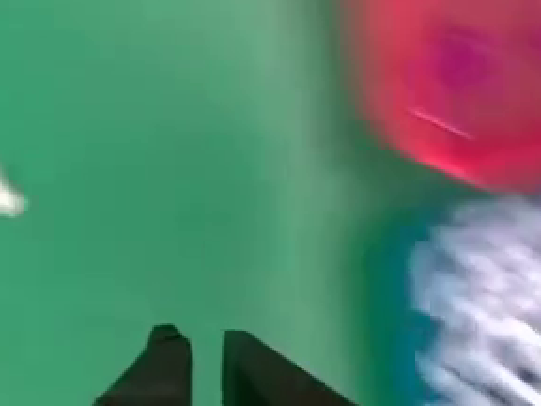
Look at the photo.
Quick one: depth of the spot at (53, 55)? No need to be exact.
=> About 230 millimeters.
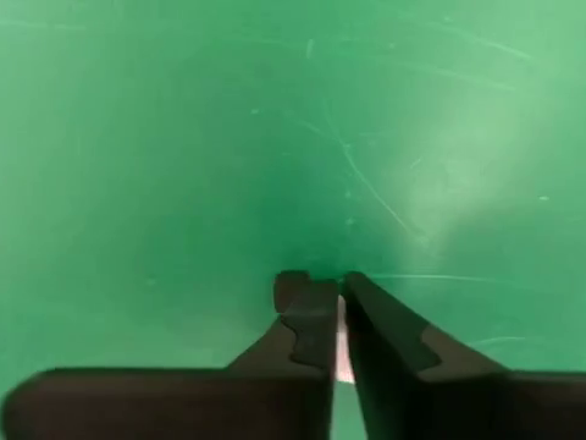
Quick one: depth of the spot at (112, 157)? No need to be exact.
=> About 91 millimeters.
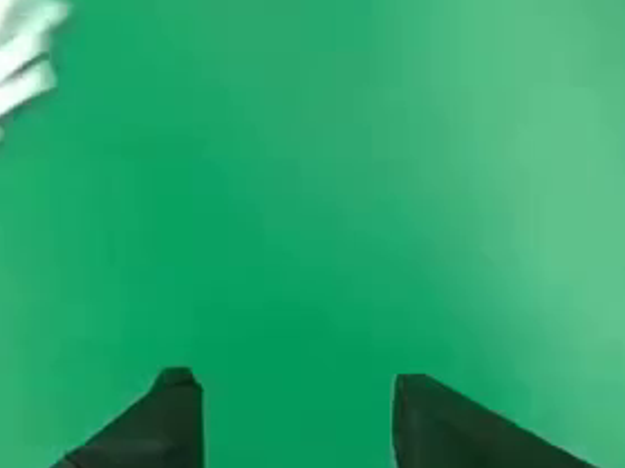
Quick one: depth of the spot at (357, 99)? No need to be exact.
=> About 232 millimeters.
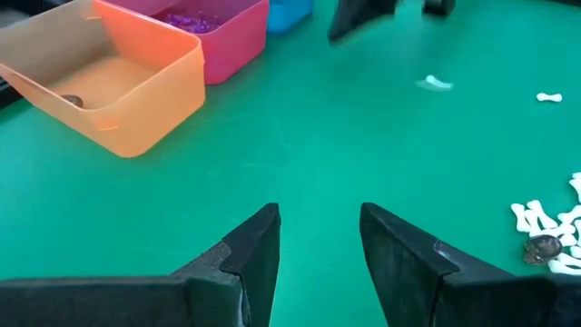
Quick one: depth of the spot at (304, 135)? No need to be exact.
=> About 304 millimeters.
